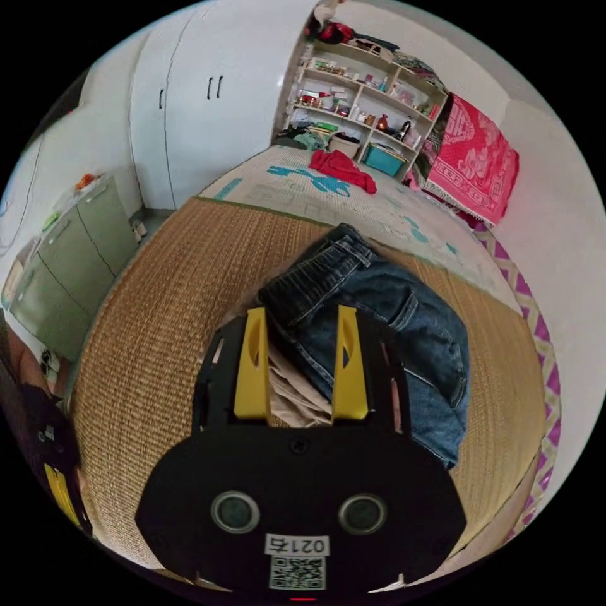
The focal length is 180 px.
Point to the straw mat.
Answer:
[157,315]

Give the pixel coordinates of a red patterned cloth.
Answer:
(476, 157)

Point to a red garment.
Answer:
(340, 168)

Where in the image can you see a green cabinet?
(69, 252)

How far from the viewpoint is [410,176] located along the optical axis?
1.645m
